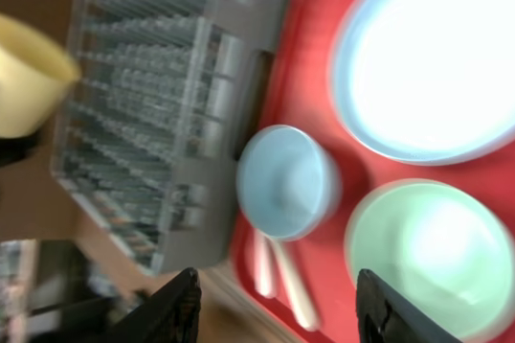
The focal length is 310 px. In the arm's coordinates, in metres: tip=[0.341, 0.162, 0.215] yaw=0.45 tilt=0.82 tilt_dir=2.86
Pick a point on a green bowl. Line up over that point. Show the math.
Green bowl: pixel (428, 238)
Going straight down, the gripper lands at: (437, 227)
Error right in the picture: about -0.007 m
Error up in the picture: about -0.010 m
Picture right, in the arm's axes = (cos(yaw), sin(yaw)) = (cos(0.45), sin(0.45)) = (0.900, 0.435)
Picture up, in the arm's axes = (-sin(yaw), cos(yaw)) = (-0.435, 0.900)
Move = error right * picture right + error up * picture up = -0.007 * (0.900, 0.435) + (-0.010) * (-0.435, 0.900) = (-0.002, -0.012) m
New position = tip + move = (0.341, 0.162) + (-0.002, -0.012) = (0.339, 0.150) m
Length of the move = sqrt((-0.002)^2 + (-0.012)^2) = 0.012 m
Lined up already (within 0.02 m)? 0.012 < 0.02, so yes
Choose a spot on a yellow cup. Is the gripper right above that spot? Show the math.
Yellow cup: pixel (28, 70)
Going straight down, the gripper lands at: (437, 227)
Error right in the picture: about -0.264 m
Error up in the picture: about 0.132 m
Picture right, in the arm's axes = (cos(yaw), sin(yaw)) = (cos(0.45), sin(0.45)) = (0.900, 0.435)
Picture up, in the arm's axes = (-sin(yaw), cos(yaw)) = (-0.435, 0.900)
Move = error right * picture right + error up * picture up = -0.264 * (0.900, 0.435) + 0.132 * (-0.435, 0.900) = (-0.295, 0.004) m
New position = tip + move = (0.341, 0.162) + (-0.295, 0.004) = (0.046, 0.166) m
Length of the move = sqrt((-0.295)^2 + 0.004^2) = 0.295 m
Lined up (within 0.02 m)? 0.295 >= 0.02, so no
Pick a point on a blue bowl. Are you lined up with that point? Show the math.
Blue bowl: pixel (287, 171)
Going straight down, the gripper lands at: (437, 227)
Error right in the picture: about -0.163 m
Error up in the picture: about 0.055 m
Picture right, in the arm's axes = (cos(yaw), sin(yaw)) = (cos(0.45), sin(0.45)) = (0.900, 0.435)
Picture up, in the arm's axes = (-sin(yaw), cos(yaw)) = (-0.435, 0.900)
Move = error right * picture right + error up * picture up = -0.163 * (0.900, 0.435) + 0.055 * (-0.435, 0.900) = (-0.171, -0.021) m
New position = tip + move = (0.341, 0.162) + (-0.171, -0.021) = (0.170, 0.141) m
Length of the move = sqrt((-0.171)^2 + (-0.021)^2) = 0.172 m
Lined up (within 0.02 m)? 0.172 >= 0.02, so no
